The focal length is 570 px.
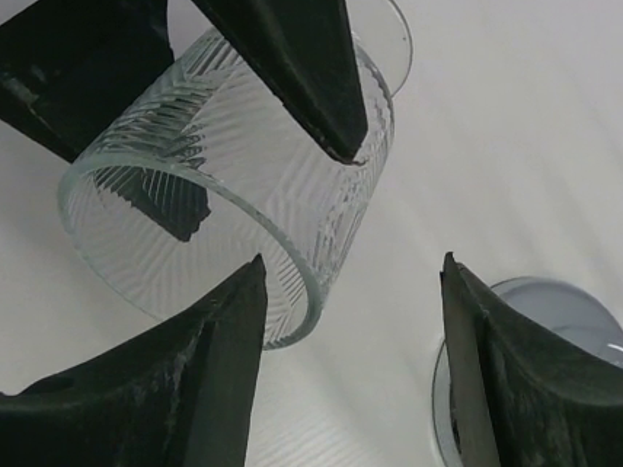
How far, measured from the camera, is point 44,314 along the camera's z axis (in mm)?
279

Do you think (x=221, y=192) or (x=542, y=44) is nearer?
(x=221, y=192)

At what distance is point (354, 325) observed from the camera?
0.321 metres

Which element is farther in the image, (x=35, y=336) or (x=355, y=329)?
(x=355, y=329)

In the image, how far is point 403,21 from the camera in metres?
0.358

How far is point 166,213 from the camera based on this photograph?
0.157 metres

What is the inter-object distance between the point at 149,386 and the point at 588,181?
385 mm

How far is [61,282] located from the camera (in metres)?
0.283

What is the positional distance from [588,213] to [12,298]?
1.151ft

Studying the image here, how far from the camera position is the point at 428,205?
347 millimetres

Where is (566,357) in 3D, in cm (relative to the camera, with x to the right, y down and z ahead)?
(3.8, 1.9, 8.3)

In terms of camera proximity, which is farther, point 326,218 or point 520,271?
point 520,271

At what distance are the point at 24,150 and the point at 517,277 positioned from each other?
286 mm

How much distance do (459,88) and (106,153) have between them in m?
0.295

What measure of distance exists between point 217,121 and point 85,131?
2.39 inches

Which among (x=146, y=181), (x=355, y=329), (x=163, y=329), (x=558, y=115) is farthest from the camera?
(x=558, y=115)

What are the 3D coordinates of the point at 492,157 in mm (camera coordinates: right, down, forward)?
(120, -50, 368)

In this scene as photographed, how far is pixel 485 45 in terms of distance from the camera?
0.381m

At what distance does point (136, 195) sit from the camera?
0.151 metres

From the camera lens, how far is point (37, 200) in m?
0.285

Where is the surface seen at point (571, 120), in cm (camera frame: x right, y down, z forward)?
(18.9, -8.2, 39.3)

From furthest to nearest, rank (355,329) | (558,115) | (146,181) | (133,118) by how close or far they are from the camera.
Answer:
(558,115), (355,329), (146,181), (133,118)

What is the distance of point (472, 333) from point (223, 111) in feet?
0.230
